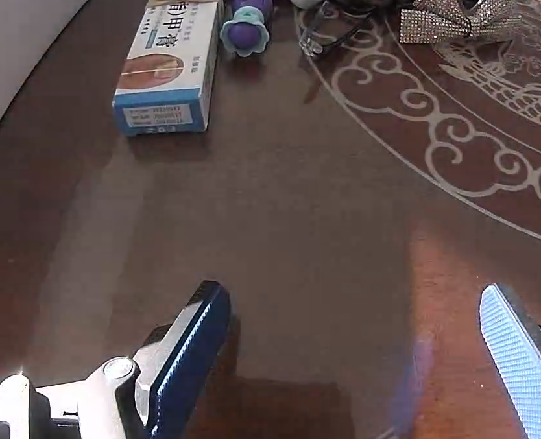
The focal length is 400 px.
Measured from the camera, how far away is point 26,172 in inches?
6.65

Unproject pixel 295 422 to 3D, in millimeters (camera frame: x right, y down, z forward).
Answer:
(5, 67, 121)

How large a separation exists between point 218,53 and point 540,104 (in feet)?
0.606

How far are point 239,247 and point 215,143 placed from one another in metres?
0.050

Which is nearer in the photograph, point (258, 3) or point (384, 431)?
point (384, 431)

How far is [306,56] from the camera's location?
0.651 feet

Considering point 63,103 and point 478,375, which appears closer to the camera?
point 478,375

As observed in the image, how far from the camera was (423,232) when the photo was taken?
0.150m

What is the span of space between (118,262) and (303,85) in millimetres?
119

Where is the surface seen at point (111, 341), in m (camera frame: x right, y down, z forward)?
(-0.060, 0.045, 0.134)

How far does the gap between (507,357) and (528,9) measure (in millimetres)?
284

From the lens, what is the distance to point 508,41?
0.686 feet

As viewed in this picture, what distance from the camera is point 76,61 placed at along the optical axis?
8.03 inches

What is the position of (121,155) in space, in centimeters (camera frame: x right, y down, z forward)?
(-6.9, -2.7, 17.2)

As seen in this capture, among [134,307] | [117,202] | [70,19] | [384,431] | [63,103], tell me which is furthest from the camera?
[70,19]

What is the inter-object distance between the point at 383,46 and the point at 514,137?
8.9 centimetres

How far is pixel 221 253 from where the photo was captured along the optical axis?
0.490 feet

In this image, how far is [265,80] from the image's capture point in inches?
7.49

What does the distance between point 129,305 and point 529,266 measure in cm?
16.0

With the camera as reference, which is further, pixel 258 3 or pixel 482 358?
pixel 258 3

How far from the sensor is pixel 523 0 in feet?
0.782

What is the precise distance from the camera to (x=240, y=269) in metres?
0.146

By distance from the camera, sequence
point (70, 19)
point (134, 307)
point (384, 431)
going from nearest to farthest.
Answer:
point (384, 431) < point (134, 307) < point (70, 19)
